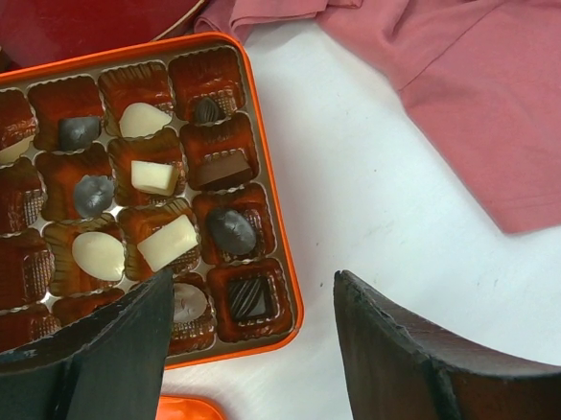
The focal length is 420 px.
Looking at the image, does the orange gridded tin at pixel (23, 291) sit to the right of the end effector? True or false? False.
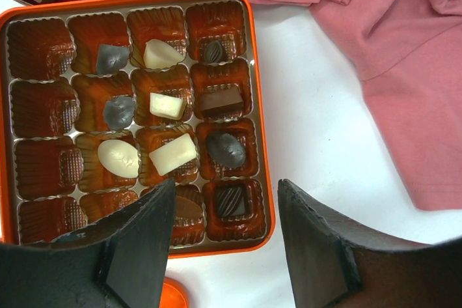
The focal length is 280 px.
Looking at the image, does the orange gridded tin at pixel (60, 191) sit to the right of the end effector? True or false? False.
